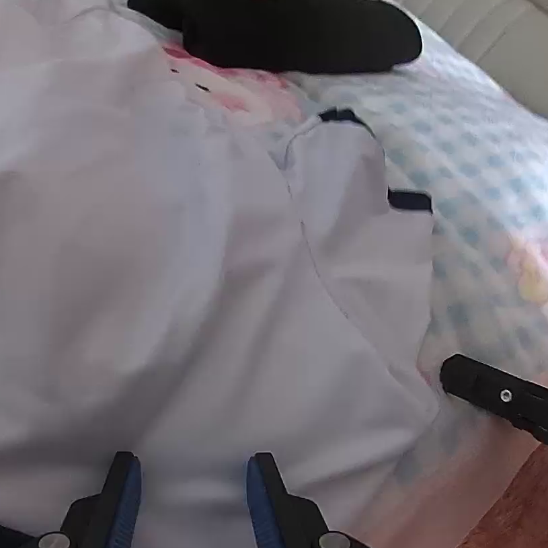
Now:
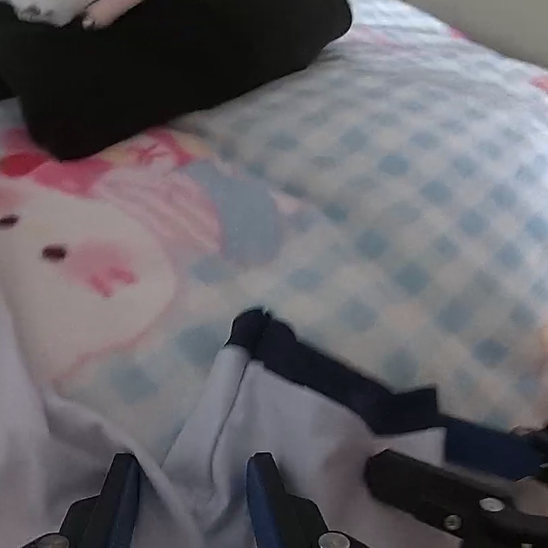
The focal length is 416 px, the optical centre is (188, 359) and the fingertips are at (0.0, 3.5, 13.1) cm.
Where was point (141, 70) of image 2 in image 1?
[272, 32]
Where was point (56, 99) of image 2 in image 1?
[216, 27]
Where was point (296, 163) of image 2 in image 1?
[355, 109]
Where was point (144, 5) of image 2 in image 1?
out of view
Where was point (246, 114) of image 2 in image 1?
[329, 80]
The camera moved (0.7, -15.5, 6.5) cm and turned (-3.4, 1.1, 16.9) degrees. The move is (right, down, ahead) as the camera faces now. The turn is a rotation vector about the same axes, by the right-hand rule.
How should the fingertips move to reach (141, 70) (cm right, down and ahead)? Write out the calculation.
Match in image 1: (272, 32)
Lens distortion: too large to triangulate
Depth by eye ~ 21.1 cm
Right of the camera ~ -2.9 cm
Down from the camera ~ -18.0 cm
Offset = (right, down, depth) - fingertips = (-2.9, -18.0, 21.1) - (0.0, 3.5, 13.1) = (-2.9, -21.5, 8.0) cm
Would the fingertips close on that exact spot? no
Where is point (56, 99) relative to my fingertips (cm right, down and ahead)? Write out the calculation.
Match in image 1: (216, 27)
Lens distortion: too large to triangulate
Depth by eye ~ 19.7 cm
Right of the camera ~ -7.6 cm
Down from the camera ~ -15.1 cm
Offset = (right, down, depth) - fingertips = (-7.6, -15.1, 19.7) - (0.0, 3.5, 13.1) = (-7.6, -18.6, 6.6) cm
Would the fingertips close on that exact spot? no
